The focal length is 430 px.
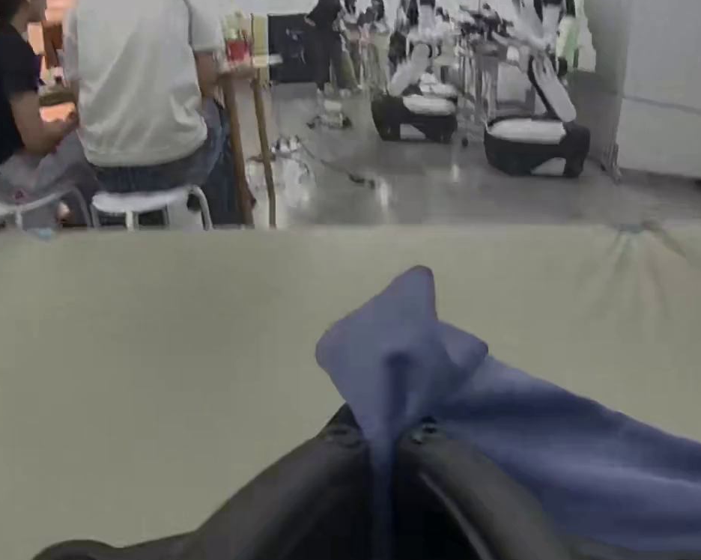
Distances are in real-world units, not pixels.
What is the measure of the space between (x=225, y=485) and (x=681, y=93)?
10.959ft

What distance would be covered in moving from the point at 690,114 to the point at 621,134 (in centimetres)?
60.1

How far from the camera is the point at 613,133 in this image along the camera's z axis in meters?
2.496

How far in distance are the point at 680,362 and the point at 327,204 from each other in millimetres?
1880

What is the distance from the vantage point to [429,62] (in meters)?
3.164

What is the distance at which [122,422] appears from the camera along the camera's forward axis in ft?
1.331

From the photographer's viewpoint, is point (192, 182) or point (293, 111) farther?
point (293, 111)

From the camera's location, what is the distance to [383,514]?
0.314 ft

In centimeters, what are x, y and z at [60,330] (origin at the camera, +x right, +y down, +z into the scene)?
(-41.8, 8.4, 52.7)

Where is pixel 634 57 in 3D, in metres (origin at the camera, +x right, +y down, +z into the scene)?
(1.884, -1.428, 2.126)

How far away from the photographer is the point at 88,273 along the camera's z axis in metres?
0.662

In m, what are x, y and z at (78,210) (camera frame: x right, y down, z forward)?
(-0.896, -0.203, 1.208)

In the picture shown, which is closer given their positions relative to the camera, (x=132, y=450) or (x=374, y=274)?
(x=132, y=450)

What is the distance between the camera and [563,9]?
199.8 cm

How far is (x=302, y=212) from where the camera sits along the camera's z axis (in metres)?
2.068

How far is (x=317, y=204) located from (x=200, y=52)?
1240 millimetres

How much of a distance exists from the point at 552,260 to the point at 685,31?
2.764 meters

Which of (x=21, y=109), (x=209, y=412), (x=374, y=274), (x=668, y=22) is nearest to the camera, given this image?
(x=209, y=412)

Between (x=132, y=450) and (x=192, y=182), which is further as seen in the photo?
(x=192, y=182)

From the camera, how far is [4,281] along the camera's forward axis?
0.628m

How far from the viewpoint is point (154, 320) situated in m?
0.561

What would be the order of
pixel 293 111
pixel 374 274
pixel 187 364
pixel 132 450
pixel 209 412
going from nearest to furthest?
pixel 132 450 < pixel 209 412 < pixel 187 364 < pixel 374 274 < pixel 293 111

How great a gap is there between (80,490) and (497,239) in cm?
74.0
